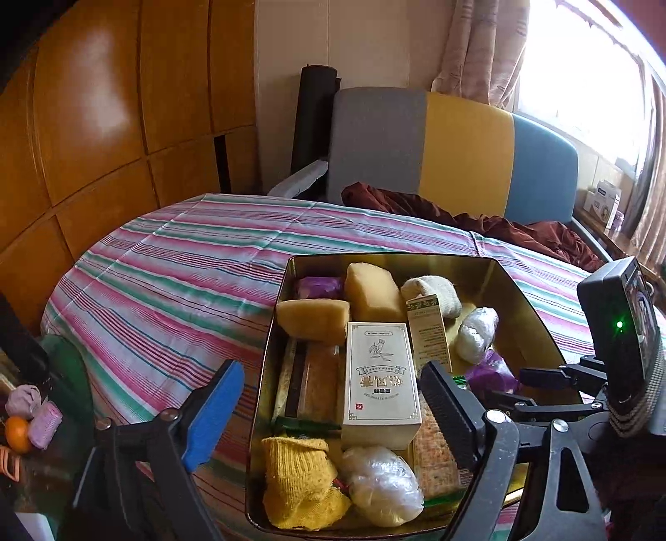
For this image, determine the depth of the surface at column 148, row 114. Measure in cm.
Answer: 53.5
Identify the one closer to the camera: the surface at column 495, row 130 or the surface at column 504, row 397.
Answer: surface at column 504, row 397
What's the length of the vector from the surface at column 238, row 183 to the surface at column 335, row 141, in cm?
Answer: 55.1
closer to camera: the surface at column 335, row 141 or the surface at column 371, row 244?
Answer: surface at column 371, row 244
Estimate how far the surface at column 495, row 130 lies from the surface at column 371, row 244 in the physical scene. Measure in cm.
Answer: 84.8
